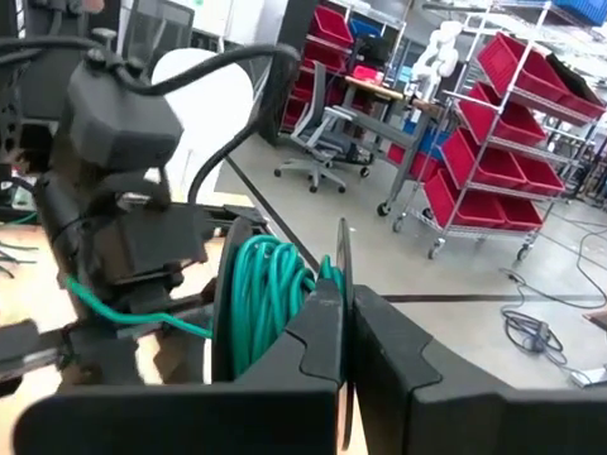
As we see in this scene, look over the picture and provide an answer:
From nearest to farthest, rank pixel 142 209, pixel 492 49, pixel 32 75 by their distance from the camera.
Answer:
pixel 142 209 → pixel 32 75 → pixel 492 49

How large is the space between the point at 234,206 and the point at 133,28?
3358 mm

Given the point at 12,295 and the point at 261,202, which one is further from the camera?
the point at 261,202

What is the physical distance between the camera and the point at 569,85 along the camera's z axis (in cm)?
292.6

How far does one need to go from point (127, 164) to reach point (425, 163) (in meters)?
3.307

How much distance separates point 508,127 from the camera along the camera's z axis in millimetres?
2703

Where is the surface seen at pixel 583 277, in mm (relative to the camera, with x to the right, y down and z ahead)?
(2504, 447, 3606)

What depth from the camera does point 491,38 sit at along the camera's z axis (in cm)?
282.2

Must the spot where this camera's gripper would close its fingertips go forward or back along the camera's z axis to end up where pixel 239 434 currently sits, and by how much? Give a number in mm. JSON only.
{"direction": "back", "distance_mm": 73}

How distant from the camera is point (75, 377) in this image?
22.9 centimetres

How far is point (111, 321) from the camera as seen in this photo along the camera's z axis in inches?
9.22

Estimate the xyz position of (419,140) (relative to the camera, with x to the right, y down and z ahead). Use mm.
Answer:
(943, -706, 3331)

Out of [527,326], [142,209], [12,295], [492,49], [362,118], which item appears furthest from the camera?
[362,118]

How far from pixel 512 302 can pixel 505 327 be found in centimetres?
42.4

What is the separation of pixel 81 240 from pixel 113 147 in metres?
0.072

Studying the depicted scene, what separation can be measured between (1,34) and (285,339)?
0.482 m

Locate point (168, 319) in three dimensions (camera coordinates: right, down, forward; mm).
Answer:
(-82, 56, 249)

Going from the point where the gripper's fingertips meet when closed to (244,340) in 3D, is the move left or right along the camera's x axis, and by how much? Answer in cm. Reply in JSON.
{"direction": "left", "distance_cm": 2.7}

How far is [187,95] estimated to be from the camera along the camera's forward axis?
1.646 meters

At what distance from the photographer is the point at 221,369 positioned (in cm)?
10.7

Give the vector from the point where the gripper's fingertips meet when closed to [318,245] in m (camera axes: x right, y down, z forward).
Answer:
(0.081, 0.099, 2.522)

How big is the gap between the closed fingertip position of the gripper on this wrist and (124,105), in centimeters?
16.4

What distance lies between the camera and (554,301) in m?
2.932

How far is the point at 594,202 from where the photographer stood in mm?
5402

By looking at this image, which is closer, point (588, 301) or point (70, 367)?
point (70, 367)

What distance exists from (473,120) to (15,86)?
2928 mm
